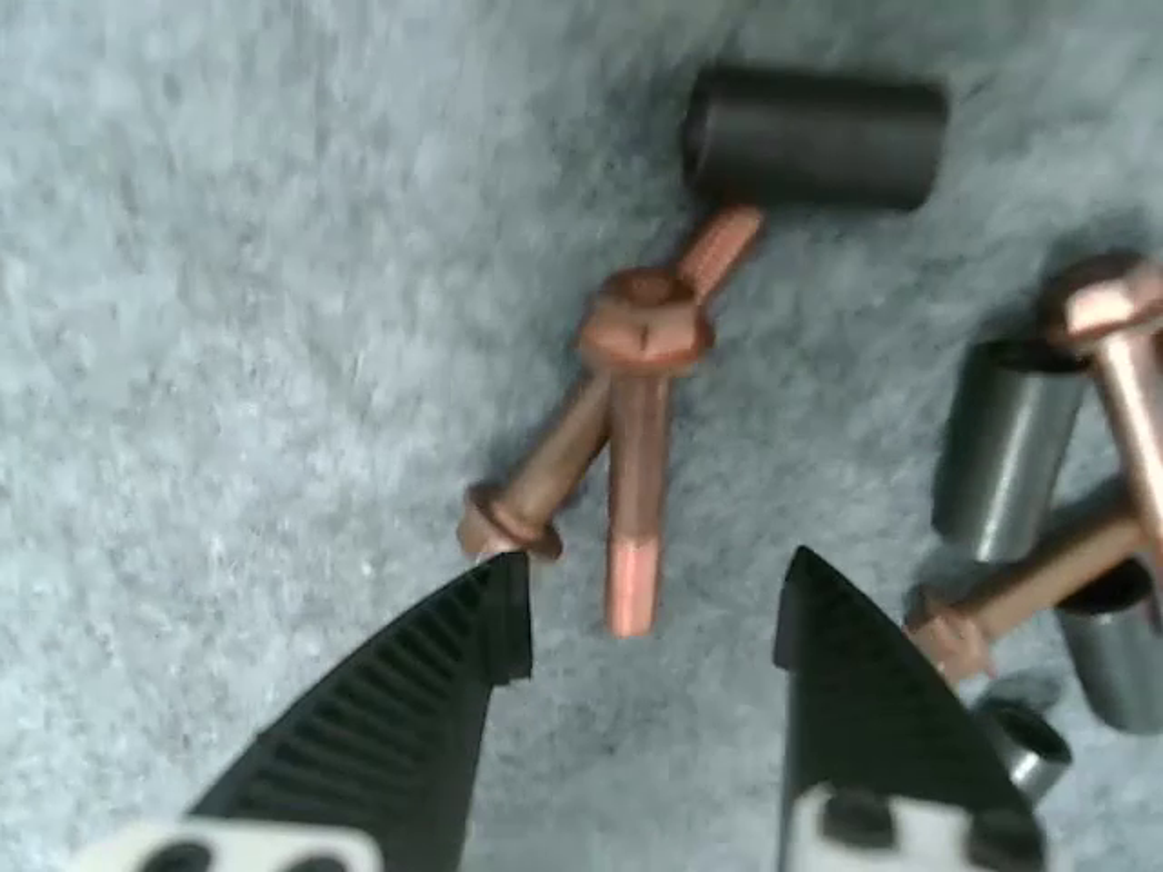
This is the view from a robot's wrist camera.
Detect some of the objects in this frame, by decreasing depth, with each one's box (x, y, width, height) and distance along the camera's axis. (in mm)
gray metal cylinder: [974, 698, 98, 107], 166 mm
copper bolt: [907, 503, 238, 180], 155 mm
gray metal cylinder: [1056, 560, 107, 174], 152 mm
copper bolt: [458, 207, 305, 353], 142 mm
gray metal cylinder: [932, 340, 155, 223], 133 mm
copper bolt: [1054, 254, 109, 313], 127 mm
copper bolt: [580, 207, 181, 431], 117 mm
black cylinder: [681, 65, 268, 144], 114 mm

